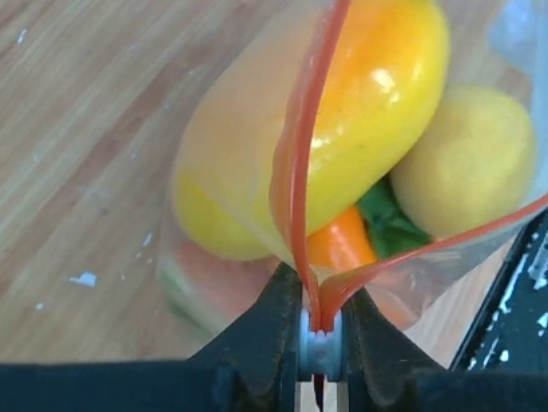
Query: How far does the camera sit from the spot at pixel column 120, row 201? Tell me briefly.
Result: Measured from the camera, the spot at pixel column 120, row 201 is 0.331 meters away.
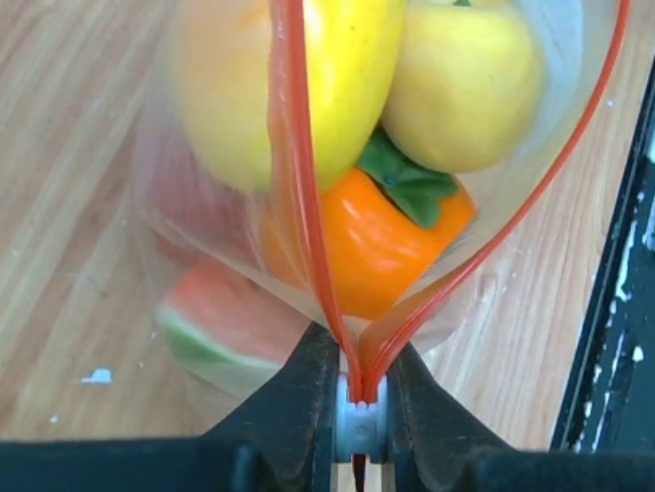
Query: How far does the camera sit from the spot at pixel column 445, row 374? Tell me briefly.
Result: Measured from the camera, the spot at pixel column 445, row 374 is 0.323 meters away.
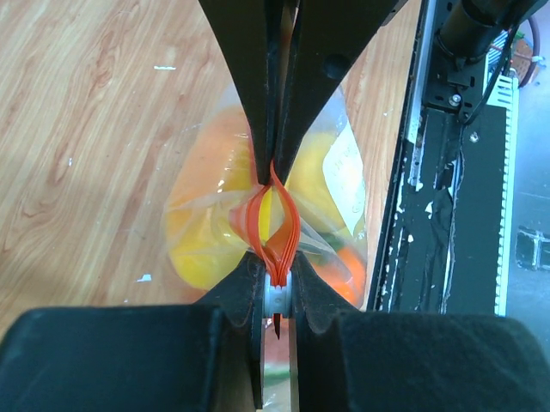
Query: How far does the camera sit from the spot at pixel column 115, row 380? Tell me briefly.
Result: Measured from the camera, the spot at pixel column 115, row 380 is 0.030 meters away.
